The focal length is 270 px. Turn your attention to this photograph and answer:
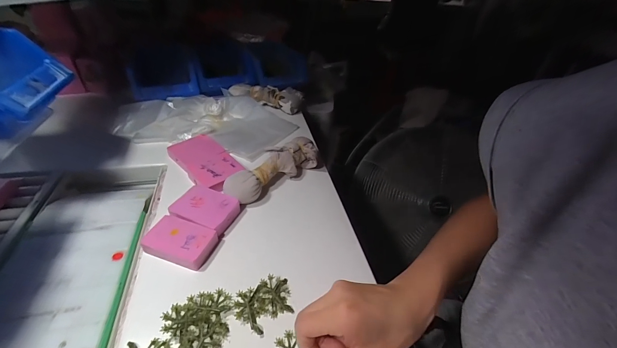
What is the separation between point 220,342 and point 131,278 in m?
0.12

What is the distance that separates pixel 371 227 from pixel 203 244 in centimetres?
86.9

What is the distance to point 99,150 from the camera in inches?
17.83

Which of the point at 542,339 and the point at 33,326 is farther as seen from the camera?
the point at 33,326

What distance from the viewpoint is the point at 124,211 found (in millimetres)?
345

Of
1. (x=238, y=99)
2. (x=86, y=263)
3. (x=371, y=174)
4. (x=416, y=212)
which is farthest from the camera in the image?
(x=416, y=212)

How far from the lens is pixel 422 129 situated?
0.89 metres

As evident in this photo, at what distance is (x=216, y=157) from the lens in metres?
0.43

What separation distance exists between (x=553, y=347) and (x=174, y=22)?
1.03 m

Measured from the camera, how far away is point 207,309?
26.5cm

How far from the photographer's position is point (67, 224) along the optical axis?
32.0cm

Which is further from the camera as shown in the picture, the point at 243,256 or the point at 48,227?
the point at 243,256

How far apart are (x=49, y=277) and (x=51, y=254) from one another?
0.03 meters

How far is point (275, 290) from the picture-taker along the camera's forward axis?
283mm

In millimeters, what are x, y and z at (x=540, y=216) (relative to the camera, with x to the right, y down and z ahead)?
(165, 30, 195)

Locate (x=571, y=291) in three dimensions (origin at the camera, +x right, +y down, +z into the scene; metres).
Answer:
(0.158, 0.071, 0.165)

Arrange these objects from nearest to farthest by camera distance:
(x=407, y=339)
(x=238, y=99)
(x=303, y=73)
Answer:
(x=407, y=339)
(x=238, y=99)
(x=303, y=73)

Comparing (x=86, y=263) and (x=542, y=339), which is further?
(x=86, y=263)

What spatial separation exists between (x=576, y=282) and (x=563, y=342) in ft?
0.12

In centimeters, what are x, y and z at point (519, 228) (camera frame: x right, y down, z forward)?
(15.6, 4.0, 20.3)

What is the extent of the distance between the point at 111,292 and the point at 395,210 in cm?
95.3

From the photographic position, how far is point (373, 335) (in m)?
0.21

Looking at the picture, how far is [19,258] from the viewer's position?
0.937ft
